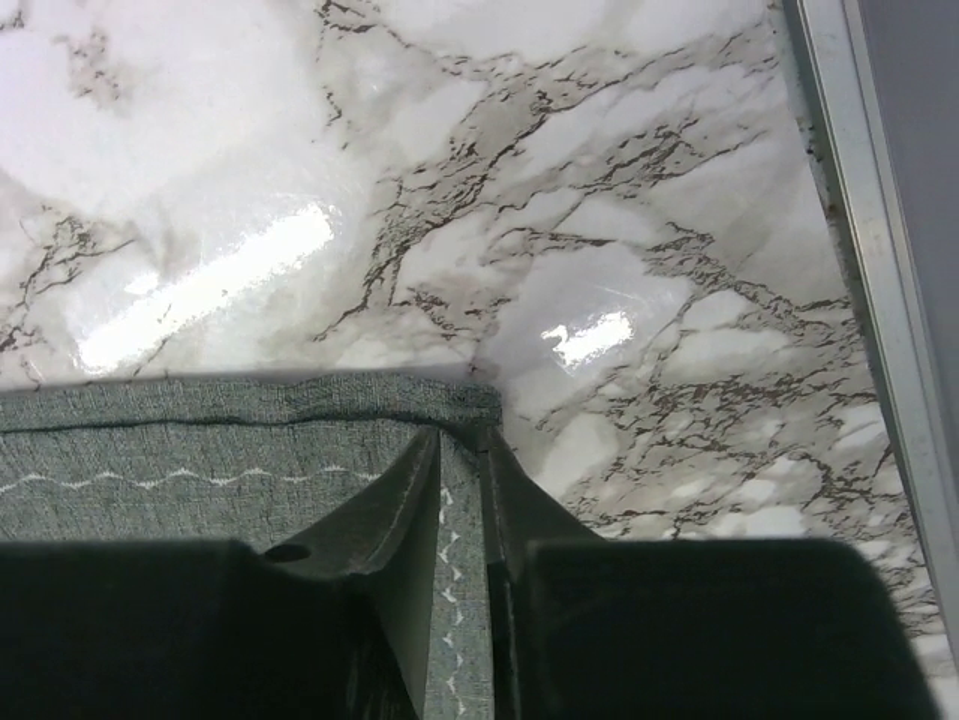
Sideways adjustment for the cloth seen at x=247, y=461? 6.4 cm left
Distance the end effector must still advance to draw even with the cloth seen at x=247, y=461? 0.9 cm
